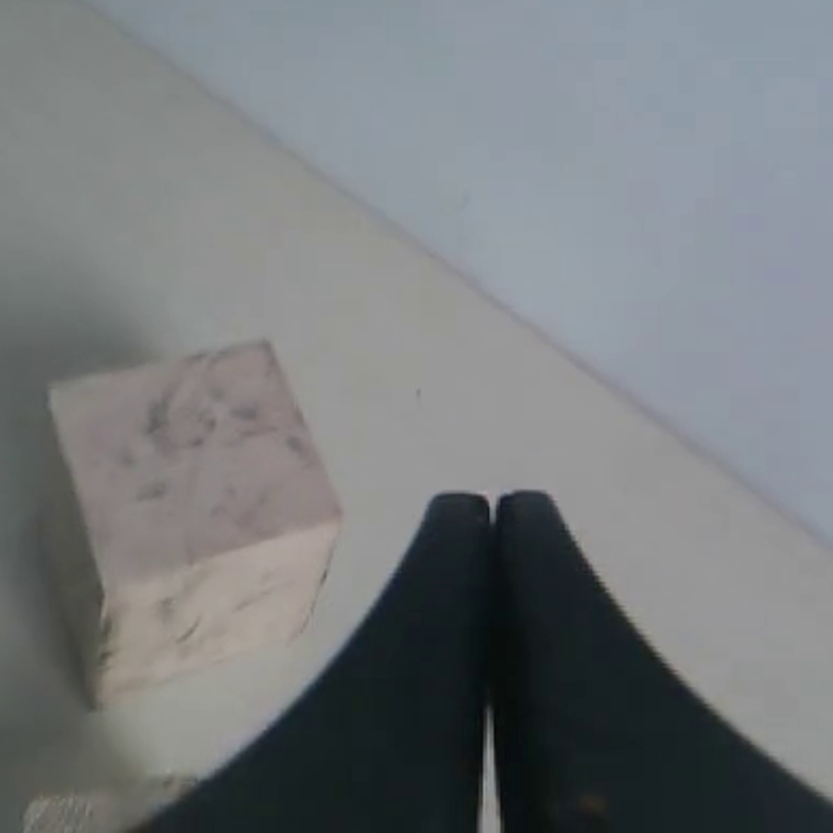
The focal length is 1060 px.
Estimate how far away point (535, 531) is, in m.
0.105
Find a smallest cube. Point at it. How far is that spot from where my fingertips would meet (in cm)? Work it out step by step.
Where the fingertips would meet: at (482, 562), depth: about 12.0 cm
Smallest cube: at (196, 520), depth: about 33.5 cm
Ahead = object depth - fingertip depth = 33.5 - 12.0 = 21.5 cm
Right of the fingertips: about -9.1 cm
Down from the fingertips: about 4.4 cm
Distance = sqrt(ahead^2 + right^2 + down^2) = sqrt(21.5^2 + (-9.1)^2 + 4.4^2) = 23.8 cm
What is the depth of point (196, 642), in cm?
36.2
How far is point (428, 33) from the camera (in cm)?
48.4
